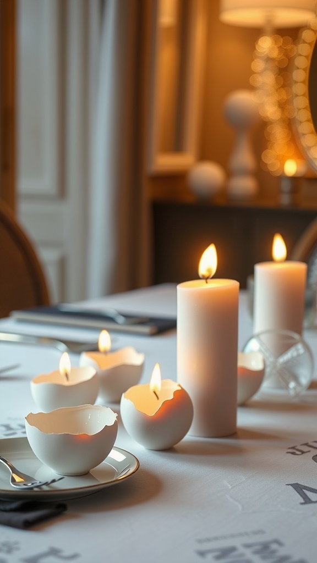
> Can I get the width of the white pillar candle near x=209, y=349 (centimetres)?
approx. 6.4 centimetres
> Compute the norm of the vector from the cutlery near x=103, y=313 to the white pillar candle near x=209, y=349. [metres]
approx. 0.411 metres
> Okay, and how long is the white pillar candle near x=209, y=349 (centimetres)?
approx. 20.2 centimetres
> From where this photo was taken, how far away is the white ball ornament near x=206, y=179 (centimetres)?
approx. 286.3 centimetres
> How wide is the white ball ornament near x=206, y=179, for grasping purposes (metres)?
approx. 0.097 metres
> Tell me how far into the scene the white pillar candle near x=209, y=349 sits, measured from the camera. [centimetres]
approx. 123.1 centimetres
